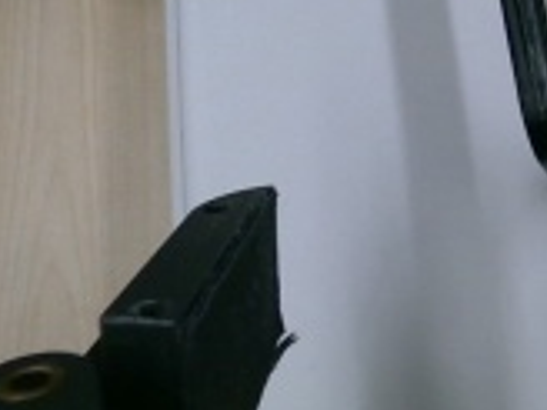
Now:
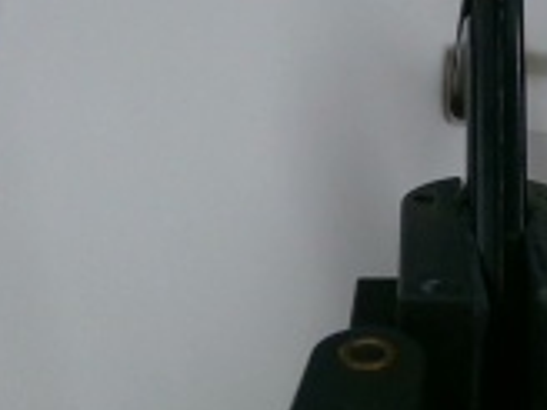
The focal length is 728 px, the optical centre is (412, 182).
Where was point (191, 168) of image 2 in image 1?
out of view
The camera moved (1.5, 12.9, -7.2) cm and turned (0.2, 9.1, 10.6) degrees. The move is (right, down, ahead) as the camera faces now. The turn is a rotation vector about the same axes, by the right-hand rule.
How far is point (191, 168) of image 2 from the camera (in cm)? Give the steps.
In image 1: out of view, so can't triangulate
Estimated depth ~ 14.3 cm
